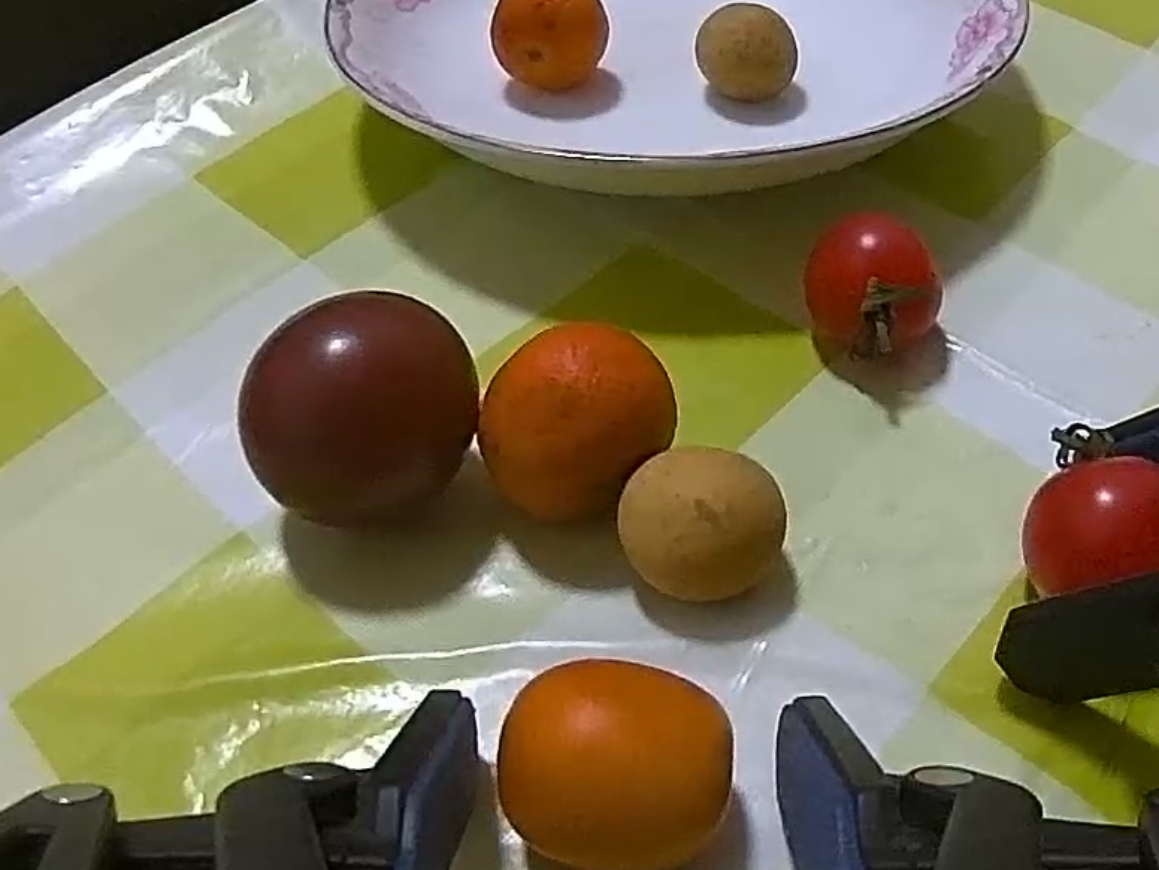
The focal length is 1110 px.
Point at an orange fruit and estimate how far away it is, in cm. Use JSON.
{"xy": [614, 763], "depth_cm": 13.8}
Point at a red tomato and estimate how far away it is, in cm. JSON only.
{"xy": [1104, 519], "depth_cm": 15.9}
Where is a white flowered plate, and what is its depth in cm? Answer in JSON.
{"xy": [904, 6], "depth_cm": 28.6}
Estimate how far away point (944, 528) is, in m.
0.192
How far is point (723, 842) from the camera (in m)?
0.156
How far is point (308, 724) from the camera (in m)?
0.171
